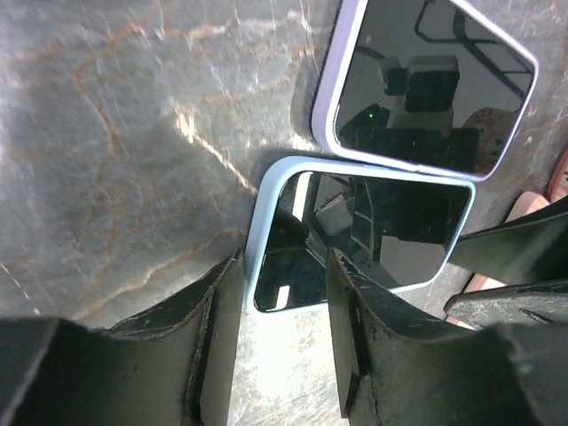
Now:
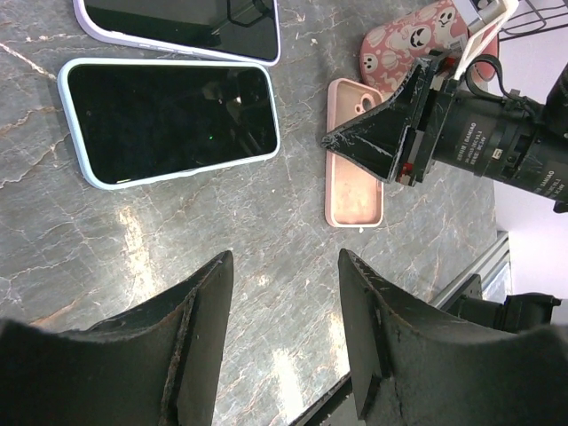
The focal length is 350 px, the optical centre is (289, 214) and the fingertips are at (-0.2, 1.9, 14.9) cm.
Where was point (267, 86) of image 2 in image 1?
[466, 209]
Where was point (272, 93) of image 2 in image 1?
[467, 217]
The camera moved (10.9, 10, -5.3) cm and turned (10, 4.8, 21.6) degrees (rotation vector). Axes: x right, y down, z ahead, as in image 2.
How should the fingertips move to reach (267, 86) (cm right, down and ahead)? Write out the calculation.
In image 1: (466, 209)
Lens distortion: small
With the camera's turn undone = (466, 209) rotated by (-10, -4.8, -21.6) degrees = (428, 211)
Parallax in x = 428 - 267 = 161 px
Pixels from centre = 428 - 289 = 139 px
Depth = (focal length × move right - pixels from centre × move ahead) / parallax = (350 × 10.9 - 139 × (-5.3)) / 161 = (3815 - (-736.7)) / 161 = 4551.7 / 161 = 28.3 cm
Right of the camera = (x - centre x) × depth / focal length = (267 - 289) × 28.3 / 350 = -1.8 cm
Down from the camera = (y - centre y) × depth / focal length = (86 - 214) × 28.3 / 350 = -10.3 cm
From the fingertips = (right, down, depth) - fingertips = (-1.8, -10.3, 28.3) - (-0.2, 1.9, 14.9) = (-1.6, -12.2, 13.4) cm
Between the fingers? no
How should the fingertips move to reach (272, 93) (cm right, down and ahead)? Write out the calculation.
In image 1: (467, 217)
Lens distortion: small
With the camera's turn undone = (467, 217) rotated by (-10, -4.8, -21.6) degrees = (432, 217)
Parallax in x = 432 - 272 = 160 px
Pixels from centre = 432 - 289 = 143 px
Depth = (focal length × move right - pixels from centre × move ahead) / parallax = (350 × 10.9 - 143 × (-5.3)) / 160 = (3815 - (-757.9)) / 160 = 4572.9 / 160 = 28.6 cm
Right of the camera = (x - centre x) × depth / focal length = (272 - 289) × 28.6 / 350 = -1.4 cm
Down from the camera = (y - centre y) × depth / focal length = (93 - 214) × 28.6 / 350 = -9.9 cm
From the fingertips = (right, down, depth) - fingertips = (-1.4, -9.9, 28.6) - (-0.2, 1.9, 14.9) = (-1.2, -11.8, 13.7) cm
Between the fingers? no
